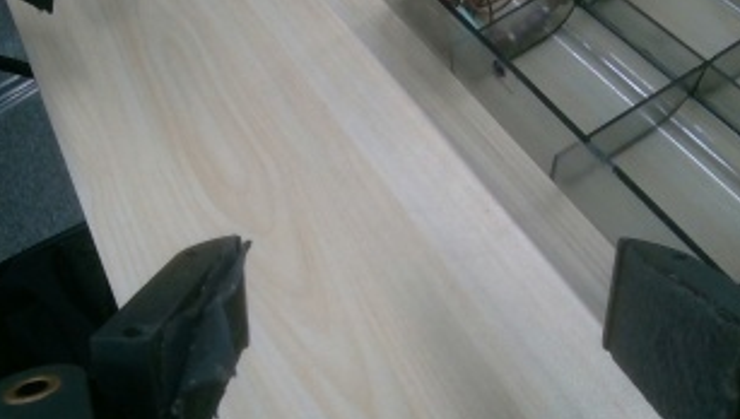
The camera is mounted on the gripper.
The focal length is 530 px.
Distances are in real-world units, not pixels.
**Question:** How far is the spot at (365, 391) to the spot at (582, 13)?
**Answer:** about 17.2 cm

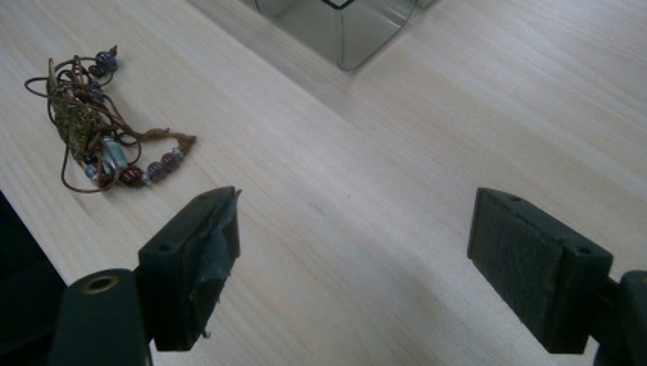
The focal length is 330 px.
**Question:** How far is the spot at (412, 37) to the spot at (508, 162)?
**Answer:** about 8.5 cm

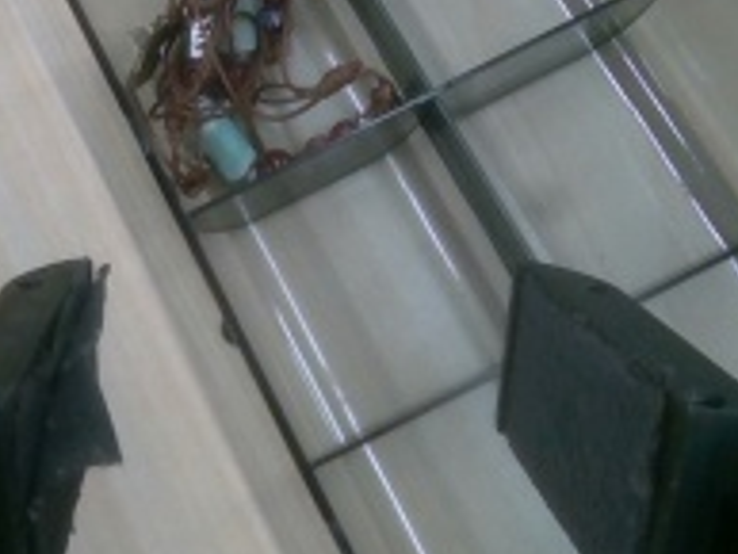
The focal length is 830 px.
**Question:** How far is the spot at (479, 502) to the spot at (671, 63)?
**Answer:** about 11.5 cm

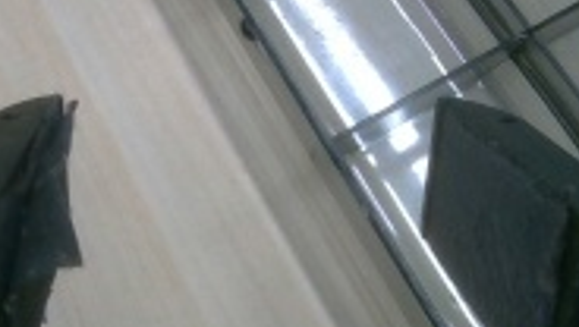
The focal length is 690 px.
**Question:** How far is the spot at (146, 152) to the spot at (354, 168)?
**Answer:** about 5.8 cm

